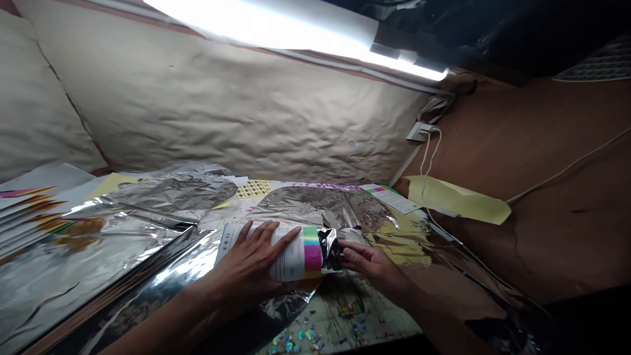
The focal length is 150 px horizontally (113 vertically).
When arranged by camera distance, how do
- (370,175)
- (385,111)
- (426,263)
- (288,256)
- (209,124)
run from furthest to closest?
(370,175)
(385,111)
(209,124)
(426,263)
(288,256)

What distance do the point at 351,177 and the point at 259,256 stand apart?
60.4 cm

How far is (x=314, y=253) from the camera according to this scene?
295 millimetres

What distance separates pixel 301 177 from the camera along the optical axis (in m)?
0.707

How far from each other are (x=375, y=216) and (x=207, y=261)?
513 millimetres

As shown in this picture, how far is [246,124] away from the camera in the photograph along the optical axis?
0.516 meters

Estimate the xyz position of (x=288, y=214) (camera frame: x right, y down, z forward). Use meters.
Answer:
(-0.066, 0.161, 0.501)

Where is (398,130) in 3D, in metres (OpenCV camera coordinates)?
(0.367, -0.250, 0.627)

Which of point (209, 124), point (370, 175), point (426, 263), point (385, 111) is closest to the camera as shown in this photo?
point (426, 263)

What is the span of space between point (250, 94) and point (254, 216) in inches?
18.97

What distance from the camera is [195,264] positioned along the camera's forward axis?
307 mm

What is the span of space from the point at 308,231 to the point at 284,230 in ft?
0.170

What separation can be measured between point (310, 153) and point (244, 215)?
0.380 m

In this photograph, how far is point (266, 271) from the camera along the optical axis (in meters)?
0.261

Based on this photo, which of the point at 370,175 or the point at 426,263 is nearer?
the point at 426,263

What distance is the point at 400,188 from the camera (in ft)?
2.534

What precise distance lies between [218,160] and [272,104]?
334 millimetres

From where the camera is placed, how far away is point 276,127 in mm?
535

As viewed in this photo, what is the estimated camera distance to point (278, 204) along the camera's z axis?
0.540 metres

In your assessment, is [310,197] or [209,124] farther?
[310,197]

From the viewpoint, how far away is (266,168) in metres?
0.647

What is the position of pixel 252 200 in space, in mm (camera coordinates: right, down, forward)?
(-192, 107, 531)
